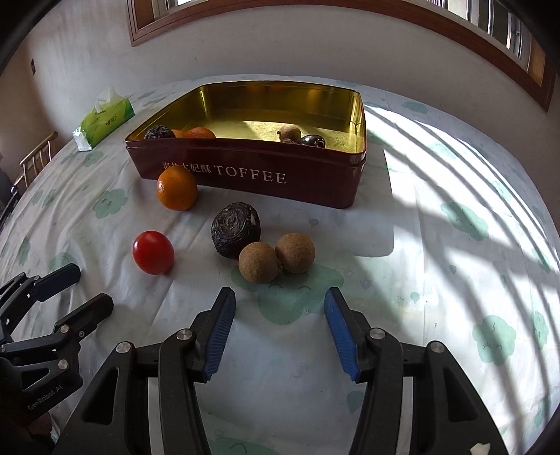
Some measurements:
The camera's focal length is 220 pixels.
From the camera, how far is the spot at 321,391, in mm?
93 mm
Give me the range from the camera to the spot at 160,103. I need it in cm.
37.4 cm
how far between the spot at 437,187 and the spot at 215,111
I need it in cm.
33.0 cm
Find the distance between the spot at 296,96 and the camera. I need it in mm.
251 mm
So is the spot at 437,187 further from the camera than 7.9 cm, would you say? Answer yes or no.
yes
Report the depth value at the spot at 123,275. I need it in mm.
135 mm
